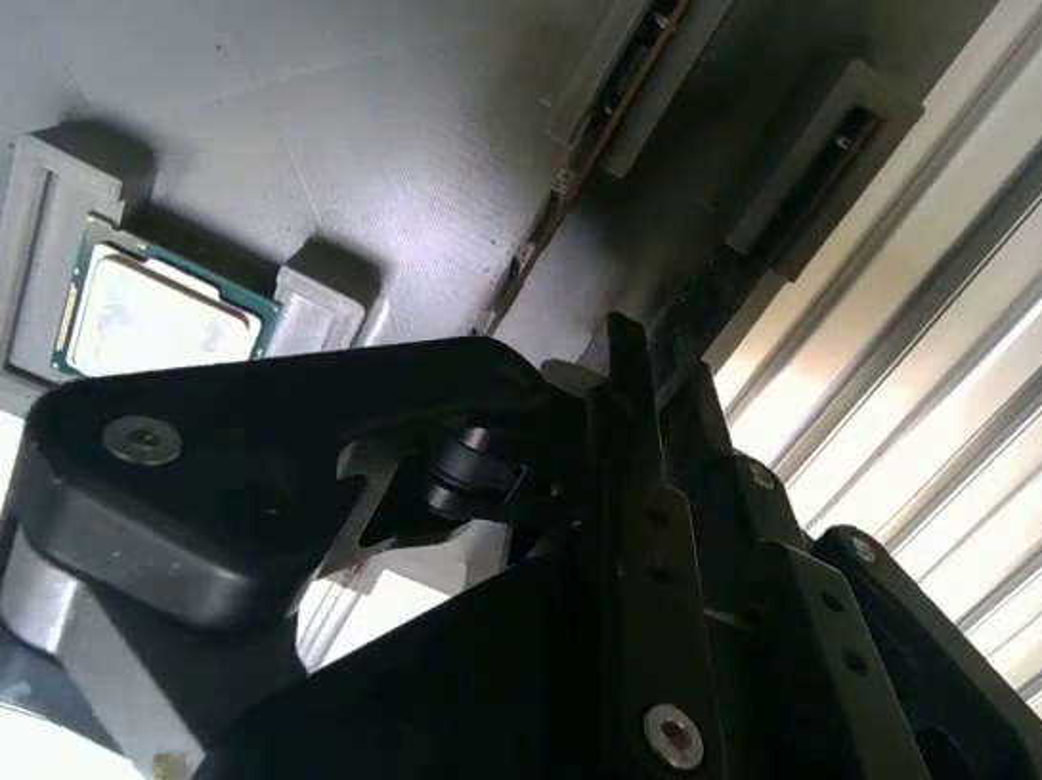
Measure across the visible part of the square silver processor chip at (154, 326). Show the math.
Physical span ≈ 3.3 cm
Opposite edges: (79, 305), (250, 354)
Span in pixels = √((250 − 79)² + (354 − 305)²) = 178 px
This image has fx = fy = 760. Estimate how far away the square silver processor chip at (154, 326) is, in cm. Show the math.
Distance = focal length × physical span / span in pixels = 760 × 3.3 / 178 = 14.1 cm
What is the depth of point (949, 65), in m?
0.141
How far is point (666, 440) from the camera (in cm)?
13.0
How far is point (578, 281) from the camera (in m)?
0.159
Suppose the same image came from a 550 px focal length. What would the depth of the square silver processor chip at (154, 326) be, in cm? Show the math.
Distance = focal length × physical span / span in pixels = 550 × 3.3 / 178 = 10.2 cm
